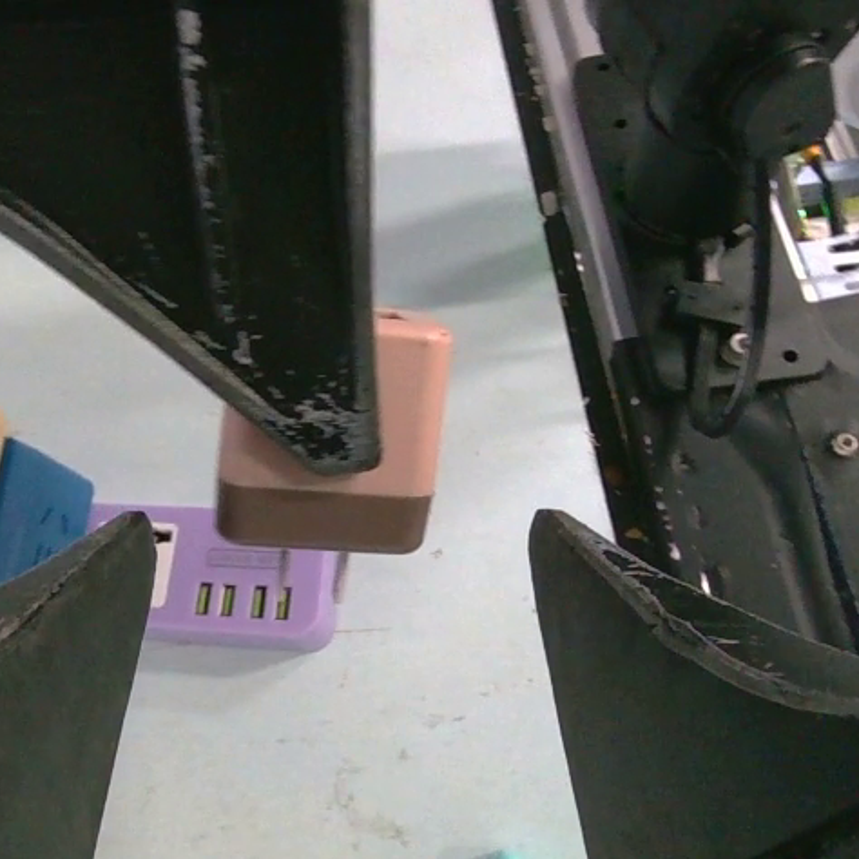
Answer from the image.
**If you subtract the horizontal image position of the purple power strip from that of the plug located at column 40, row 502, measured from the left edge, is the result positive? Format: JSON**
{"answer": "no"}

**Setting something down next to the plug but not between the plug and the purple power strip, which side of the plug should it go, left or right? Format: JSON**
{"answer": "left"}

